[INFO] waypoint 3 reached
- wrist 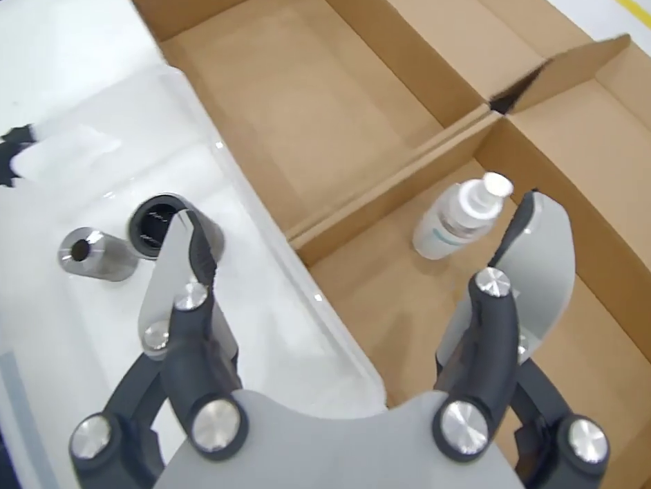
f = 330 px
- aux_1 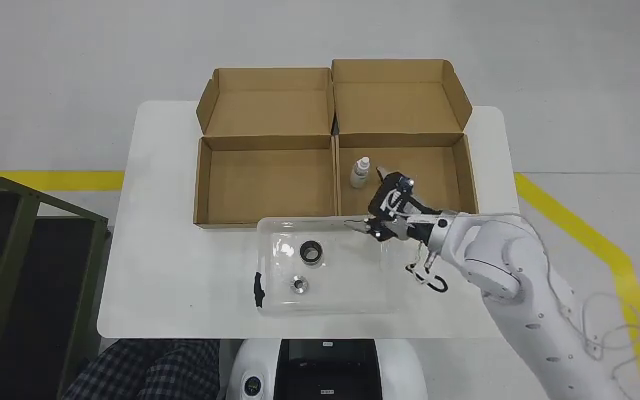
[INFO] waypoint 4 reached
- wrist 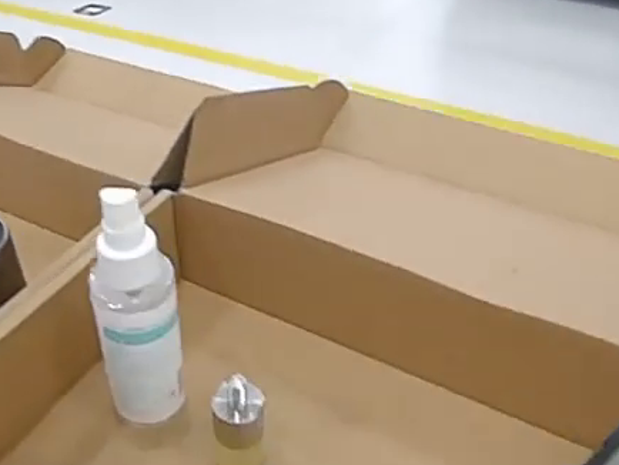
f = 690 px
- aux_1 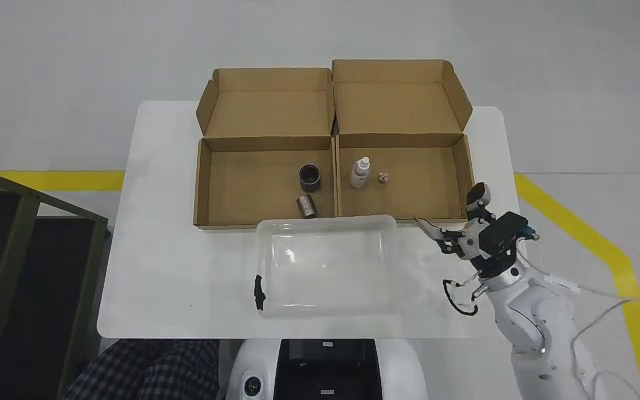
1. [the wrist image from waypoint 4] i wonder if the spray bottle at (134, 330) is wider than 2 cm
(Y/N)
Y
